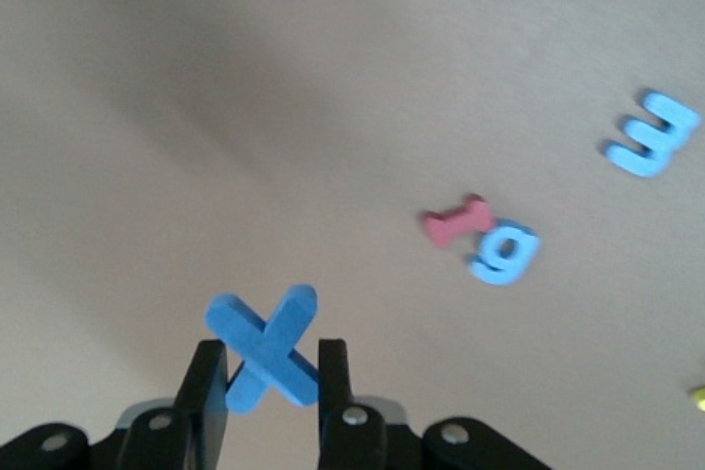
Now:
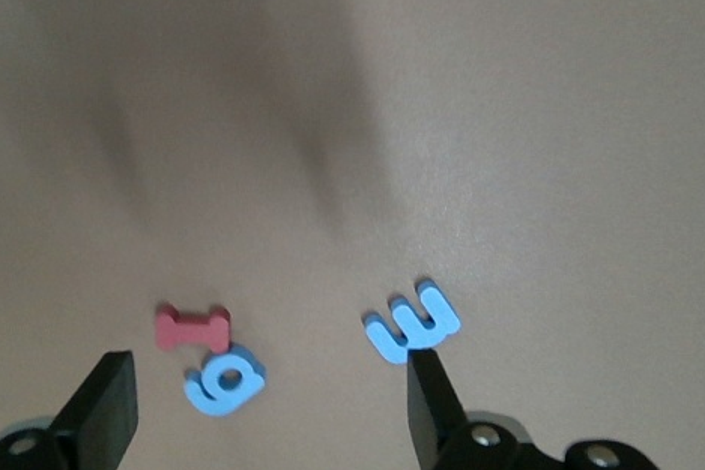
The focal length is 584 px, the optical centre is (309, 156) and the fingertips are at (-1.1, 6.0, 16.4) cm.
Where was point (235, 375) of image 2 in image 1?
[510, 244]
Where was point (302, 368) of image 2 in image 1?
[566, 215]
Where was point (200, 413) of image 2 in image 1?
[493, 286]
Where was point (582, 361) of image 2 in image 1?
out of view
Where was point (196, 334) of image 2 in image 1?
[463, 223]
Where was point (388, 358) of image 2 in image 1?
[641, 173]
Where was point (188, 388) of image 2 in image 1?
[474, 269]
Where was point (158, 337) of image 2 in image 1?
[433, 239]
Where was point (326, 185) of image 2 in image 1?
[515, 50]
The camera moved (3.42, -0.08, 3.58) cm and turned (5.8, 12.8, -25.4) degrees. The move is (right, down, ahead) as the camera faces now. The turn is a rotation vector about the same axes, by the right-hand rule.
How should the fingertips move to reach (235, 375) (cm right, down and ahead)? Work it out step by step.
Match in image 1: (510, 244)
Lens distortion: small
With the camera's turn undone = (510, 244) rotated by (-5.8, -12.8, 25.4) degrees = (312, 348)
Parallax in x = 312 - 235 = 77 px
Pixels from centre = 312 - 309 = 3 px
Depth = (focal length × move right - pixels from centre × move ahead) / parallax = (584 × 3.42 - 3 × 3.58) / 77 = (1997.28 - 10.74) / 77 = 1986.54 / 77 = 25.8 cm
Right of the camera = (x - centre x) × depth / focal length = (235 - 309) × 25.8 / 584 = -3.3 cm
Down from the camera = (y - centre y) × depth / focal length = (375 - 156) × 25.8 / 584 = 9.7 cm
From the fingertips = (right, down, depth) - fingertips = (-3.3, 9.7, 25.8) - (-1.1, 6.0, 16.4) = (-2.2, 3.7, 9.4) cm
Would closing now pinch that exact spot? no
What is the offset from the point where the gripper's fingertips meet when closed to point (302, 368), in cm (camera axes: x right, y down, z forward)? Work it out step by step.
Match in image 1: (566, 215)
Lens distortion: small
With the camera's turn undone = (566, 215) rotated by (-5.8, -12.8, 25.4) degrees = (370, 342)
Parallax in x = 370 - 302 = 68 px
Pixels from centre = 370 - 309 = 61 px
Depth = (focal length × move right - pixels from centre × move ahead) / parallax = (584 × 3.42 - 61 × 3.58) / 68 = (1997.28 - 218.38) / 68 = 1778.9 / 68 = 26.2 cm
Right of the camera = (x - centre x) × depth / focal length = (302 - 309) × 26.2 / 584 = -0.3 cm
Down from the camera = (y - centre y) × depth / focal length = (368 - 156) × 26.2 / 584 = 9.5 cm
From the fingertips = (right, down, depth) - fingertips = (-0.3, 9.5, 26.2) - (-1.1, 6.0, 16.4) = (0.8, 3.5, 9.8) cm
Would closing now pinch that exact spot? no
